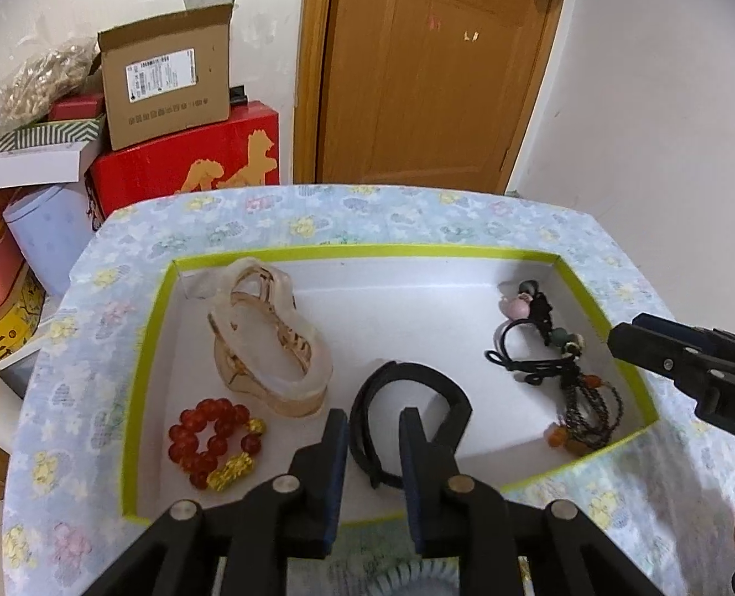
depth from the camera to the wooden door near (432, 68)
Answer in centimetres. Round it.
81
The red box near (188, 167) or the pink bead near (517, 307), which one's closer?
pink bead
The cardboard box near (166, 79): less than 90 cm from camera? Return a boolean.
true
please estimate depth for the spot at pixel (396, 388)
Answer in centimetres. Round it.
18
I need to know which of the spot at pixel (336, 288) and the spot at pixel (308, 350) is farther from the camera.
spot at pixel (336, 288)
